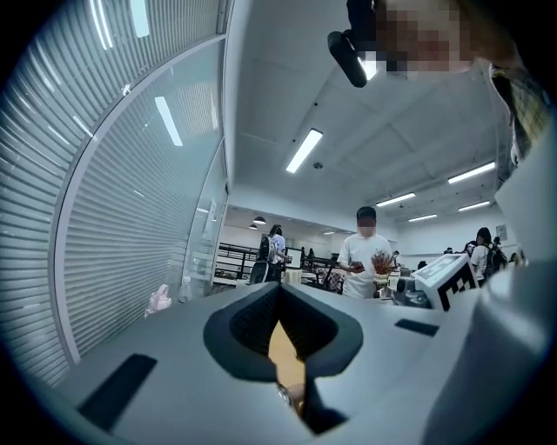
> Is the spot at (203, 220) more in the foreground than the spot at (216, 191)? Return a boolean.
True
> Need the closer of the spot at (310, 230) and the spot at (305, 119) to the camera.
The spot at (305, 119)
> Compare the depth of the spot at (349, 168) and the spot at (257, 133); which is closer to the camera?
The spot at (257, 133)
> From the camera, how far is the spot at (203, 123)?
Roughly 2.6 feet
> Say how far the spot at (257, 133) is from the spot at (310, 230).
Roughly 13.5 feet
